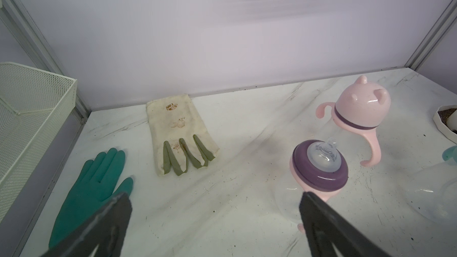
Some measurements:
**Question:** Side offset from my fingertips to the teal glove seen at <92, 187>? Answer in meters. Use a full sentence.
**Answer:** The side-to-side move that centers the gripper on the teal glove seen at <92, 187> is 0.247 m left.

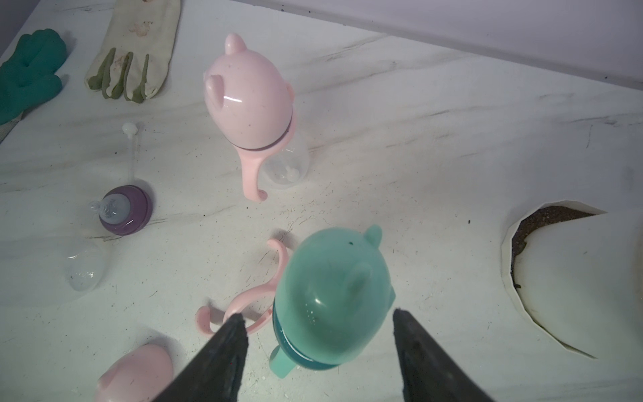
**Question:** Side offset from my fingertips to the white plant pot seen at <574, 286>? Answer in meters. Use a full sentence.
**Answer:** The side-to-side move that centers the gripper on the white plant pot seen at <574, 286> is 0.234 m right.

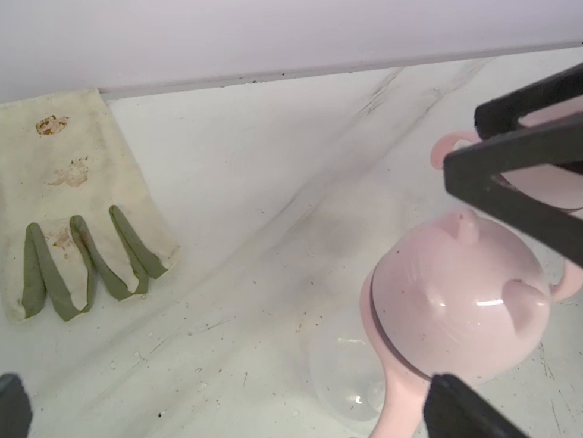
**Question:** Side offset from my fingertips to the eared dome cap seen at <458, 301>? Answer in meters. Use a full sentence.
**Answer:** The side-to-side move that centers the gripper on the eared dome cap seen at <458, 301> is 0.091 m right.

